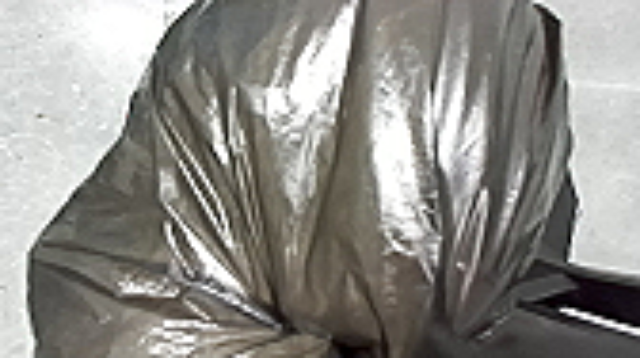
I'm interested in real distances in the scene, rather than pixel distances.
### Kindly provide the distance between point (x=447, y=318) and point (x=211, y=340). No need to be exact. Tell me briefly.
Looks like 9 cm.

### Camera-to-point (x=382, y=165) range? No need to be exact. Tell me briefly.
About 12 cm.

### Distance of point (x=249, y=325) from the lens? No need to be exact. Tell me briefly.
About 13 cm.

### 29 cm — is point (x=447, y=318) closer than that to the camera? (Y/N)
Y

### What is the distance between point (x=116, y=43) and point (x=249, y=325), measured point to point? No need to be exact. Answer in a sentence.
It comes to 73 cm.

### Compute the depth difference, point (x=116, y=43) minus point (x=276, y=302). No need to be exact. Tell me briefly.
Around 54 cm deeper.

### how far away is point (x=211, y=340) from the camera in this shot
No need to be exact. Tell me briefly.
Depth: 12 cm.

